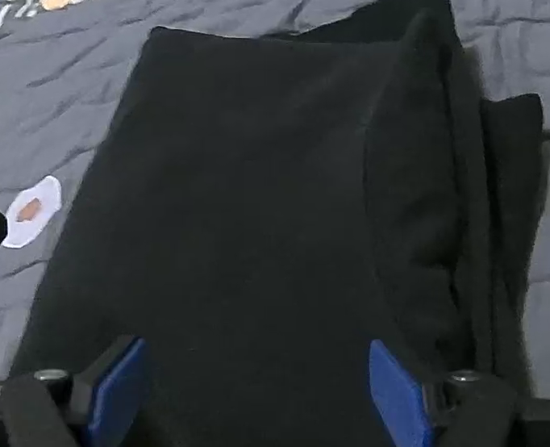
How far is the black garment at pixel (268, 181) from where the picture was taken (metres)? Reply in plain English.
The black garment at pixel (268, 181) appears at a camera distance of 0.335 m.
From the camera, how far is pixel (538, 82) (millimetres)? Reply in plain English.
Measured from the camera, pixel (538, 82) is 356 mm away.
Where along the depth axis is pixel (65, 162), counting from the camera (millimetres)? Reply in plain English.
Pixel (65, 162) has a depth from the camera of 504 mm.
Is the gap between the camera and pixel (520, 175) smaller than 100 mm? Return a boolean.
False
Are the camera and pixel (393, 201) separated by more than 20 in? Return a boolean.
False
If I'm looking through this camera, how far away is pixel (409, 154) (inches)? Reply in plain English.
Relative to the camera, pixel (409, 154) sits at a depth of 11.3 in.
